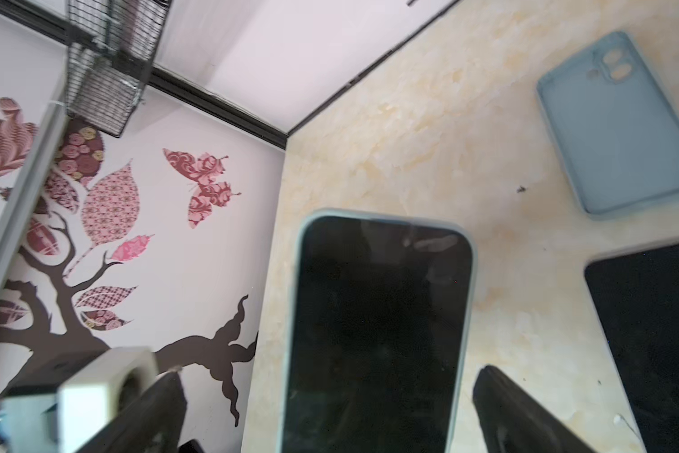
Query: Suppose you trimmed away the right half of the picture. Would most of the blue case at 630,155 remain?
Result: no
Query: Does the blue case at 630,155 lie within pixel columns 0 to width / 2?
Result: no
